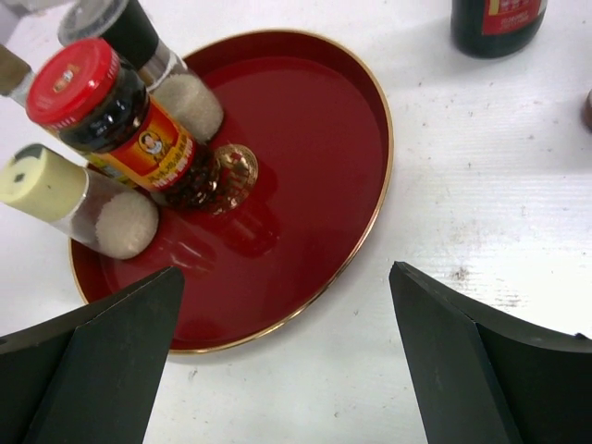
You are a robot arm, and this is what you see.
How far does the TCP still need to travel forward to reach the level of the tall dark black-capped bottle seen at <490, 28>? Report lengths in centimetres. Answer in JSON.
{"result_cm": 19.0}
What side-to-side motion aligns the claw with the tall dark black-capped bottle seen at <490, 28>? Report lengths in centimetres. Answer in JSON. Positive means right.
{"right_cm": 14.4}
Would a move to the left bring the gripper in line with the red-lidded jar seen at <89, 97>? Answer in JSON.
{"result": true}
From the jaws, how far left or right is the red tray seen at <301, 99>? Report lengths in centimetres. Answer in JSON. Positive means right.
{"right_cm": 1.0}
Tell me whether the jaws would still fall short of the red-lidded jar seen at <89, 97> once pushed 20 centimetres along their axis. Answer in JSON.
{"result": false}
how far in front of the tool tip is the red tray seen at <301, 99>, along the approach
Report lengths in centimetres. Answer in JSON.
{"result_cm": 21.7}
